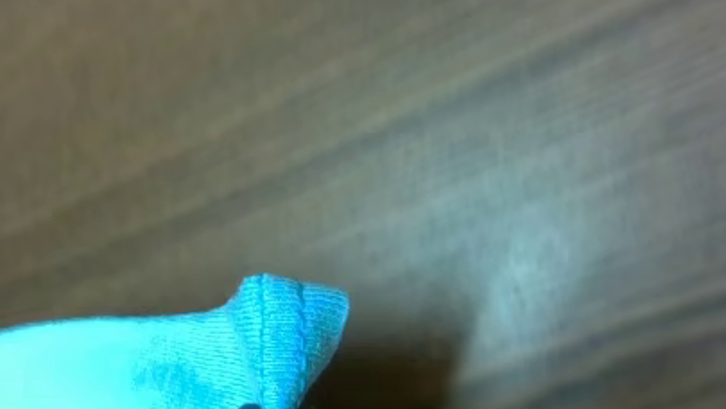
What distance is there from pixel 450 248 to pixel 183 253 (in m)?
0.101

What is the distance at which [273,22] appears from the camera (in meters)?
0.223

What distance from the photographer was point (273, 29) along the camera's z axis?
22.3cm

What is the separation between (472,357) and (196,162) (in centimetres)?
12.4

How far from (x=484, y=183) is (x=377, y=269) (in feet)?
0.143

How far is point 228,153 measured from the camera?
0.719ft

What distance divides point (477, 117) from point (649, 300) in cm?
7.2

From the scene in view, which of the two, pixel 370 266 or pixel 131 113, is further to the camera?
pixel 131 113

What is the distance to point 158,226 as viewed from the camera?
8.79 inches

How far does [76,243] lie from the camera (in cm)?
23.5

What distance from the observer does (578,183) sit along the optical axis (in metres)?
0.182

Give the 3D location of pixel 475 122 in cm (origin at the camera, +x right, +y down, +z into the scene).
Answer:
(3.5, -2.6, 19.4)

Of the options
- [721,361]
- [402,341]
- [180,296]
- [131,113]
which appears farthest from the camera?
[131,113]

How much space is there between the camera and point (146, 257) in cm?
22.3

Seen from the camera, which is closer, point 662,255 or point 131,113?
point 662,255

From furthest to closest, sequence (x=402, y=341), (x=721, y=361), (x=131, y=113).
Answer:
(x=131, y=113) → (x=402, y=341) → (x=721, y=361)

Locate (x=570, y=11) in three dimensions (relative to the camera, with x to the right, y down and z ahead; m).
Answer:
(0.063, -0.059, 0.191)

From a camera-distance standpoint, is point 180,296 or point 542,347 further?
point 180,296

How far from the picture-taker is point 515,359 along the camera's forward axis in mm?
178

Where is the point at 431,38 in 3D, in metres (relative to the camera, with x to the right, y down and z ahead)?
(0.022, -0.056, 0.203)

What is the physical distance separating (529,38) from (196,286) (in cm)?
14.3

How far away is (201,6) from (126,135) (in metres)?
0.062

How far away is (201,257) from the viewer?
0.215m
